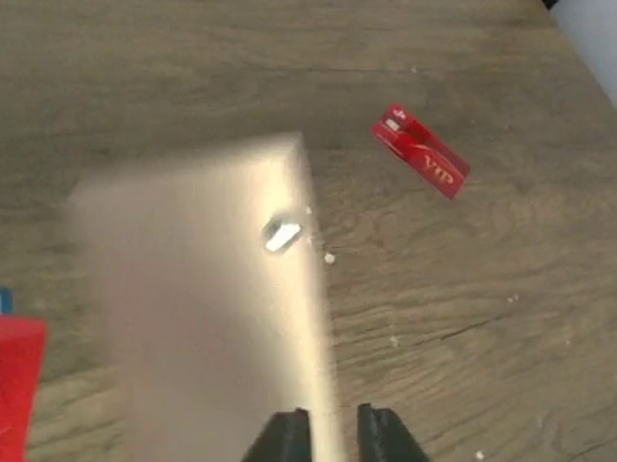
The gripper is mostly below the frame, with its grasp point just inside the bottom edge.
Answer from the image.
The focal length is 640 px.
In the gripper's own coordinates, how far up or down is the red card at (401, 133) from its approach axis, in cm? 8.5 cm down
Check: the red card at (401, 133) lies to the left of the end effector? No
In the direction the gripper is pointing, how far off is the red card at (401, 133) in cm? 42.5 cm
